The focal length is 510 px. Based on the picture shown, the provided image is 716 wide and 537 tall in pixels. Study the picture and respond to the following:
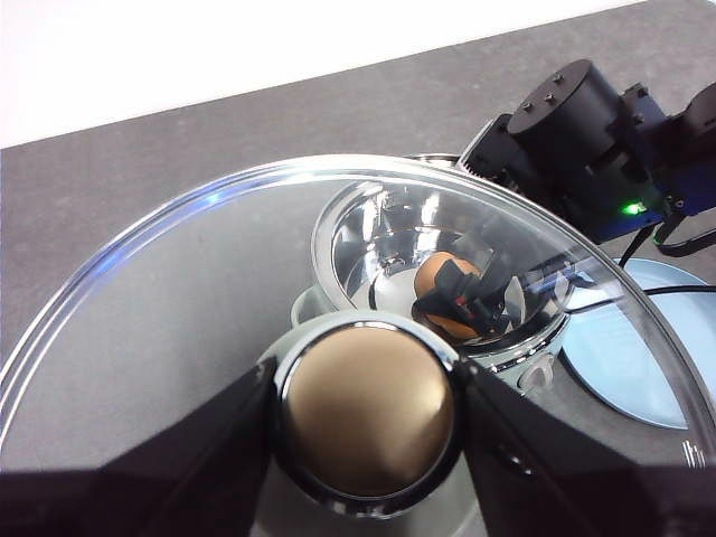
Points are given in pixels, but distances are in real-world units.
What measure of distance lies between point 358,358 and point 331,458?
21 mm

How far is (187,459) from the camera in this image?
82mm

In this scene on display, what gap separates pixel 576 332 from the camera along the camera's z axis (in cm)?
54.3

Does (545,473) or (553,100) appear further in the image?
(553,100)

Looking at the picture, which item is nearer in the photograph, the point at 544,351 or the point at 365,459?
the point at 365,459

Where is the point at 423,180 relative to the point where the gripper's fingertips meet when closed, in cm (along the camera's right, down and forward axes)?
(1.8, -5.5, 2.6)

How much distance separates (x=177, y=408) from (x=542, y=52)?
834 millimetres

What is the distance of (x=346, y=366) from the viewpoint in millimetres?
110

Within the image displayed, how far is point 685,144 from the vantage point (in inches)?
11.46

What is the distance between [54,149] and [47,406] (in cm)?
43.3

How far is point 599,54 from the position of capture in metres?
0.905

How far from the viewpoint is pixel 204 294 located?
23.37 inches

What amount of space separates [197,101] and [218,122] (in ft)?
0.223

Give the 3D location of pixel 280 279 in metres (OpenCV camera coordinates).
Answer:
(-0.103, 0.012, 0.605)

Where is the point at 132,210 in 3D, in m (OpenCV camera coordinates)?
(-0.312, -0.078, 0.681)

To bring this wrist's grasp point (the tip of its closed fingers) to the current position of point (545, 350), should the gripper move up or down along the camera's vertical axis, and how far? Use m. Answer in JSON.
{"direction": "down", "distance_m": 0.041}

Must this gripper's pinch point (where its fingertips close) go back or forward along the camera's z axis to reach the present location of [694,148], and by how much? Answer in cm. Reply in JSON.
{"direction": "forward", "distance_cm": 15.4}

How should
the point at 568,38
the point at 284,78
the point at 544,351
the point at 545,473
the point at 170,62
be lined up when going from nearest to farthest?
1. the point at 545,473
2. the point at 544,351
3. the point at 170,62
4. the point at 284,78
5. the point at 568,38

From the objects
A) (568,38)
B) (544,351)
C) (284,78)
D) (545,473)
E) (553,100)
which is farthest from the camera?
(568,38)

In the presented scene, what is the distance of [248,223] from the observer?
2.158 feet

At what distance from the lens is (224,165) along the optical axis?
736mm

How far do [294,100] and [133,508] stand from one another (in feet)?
2.746

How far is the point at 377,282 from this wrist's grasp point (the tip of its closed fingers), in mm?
329

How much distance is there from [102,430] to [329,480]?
479mm

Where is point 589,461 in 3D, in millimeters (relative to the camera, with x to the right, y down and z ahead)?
(35, 30, 79)

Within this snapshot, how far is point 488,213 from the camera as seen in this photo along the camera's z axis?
159 mm
